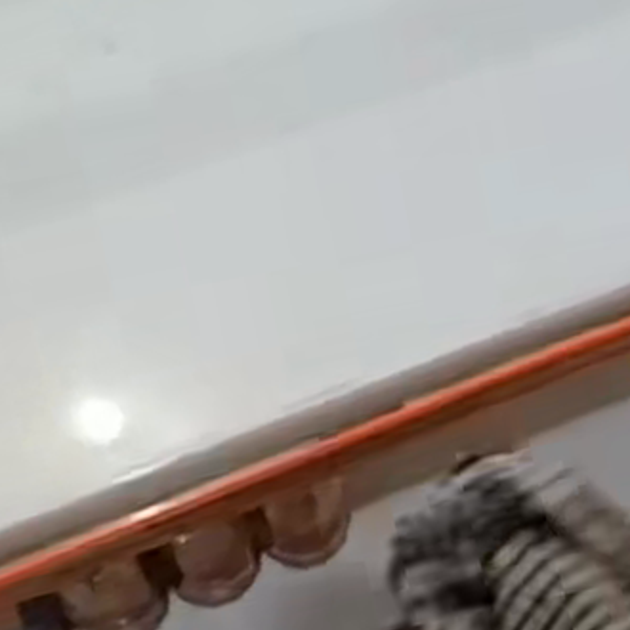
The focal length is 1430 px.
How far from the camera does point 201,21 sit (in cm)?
61.5

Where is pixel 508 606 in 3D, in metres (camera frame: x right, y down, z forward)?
(0.051, 0.076, 0.371)

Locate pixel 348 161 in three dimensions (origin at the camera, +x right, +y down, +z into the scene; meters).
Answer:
(0.014, -0.065, 0.608)

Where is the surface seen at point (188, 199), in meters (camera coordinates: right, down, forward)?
(-0.053, -0.049, 0.617)

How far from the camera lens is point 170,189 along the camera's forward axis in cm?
61.7

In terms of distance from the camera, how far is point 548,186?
58.8 cm

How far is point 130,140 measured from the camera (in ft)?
2.02

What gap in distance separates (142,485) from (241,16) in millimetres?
202

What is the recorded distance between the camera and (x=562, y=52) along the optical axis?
594mm

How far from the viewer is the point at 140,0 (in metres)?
0.62

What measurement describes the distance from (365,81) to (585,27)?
0.10 m

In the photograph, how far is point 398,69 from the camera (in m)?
0.60

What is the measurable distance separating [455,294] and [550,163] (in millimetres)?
68

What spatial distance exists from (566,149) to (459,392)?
11.0 cm

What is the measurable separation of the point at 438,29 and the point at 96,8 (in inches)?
5.75

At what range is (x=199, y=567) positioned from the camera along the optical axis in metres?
0.75

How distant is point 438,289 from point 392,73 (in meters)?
0.09

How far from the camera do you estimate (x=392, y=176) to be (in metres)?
0.60
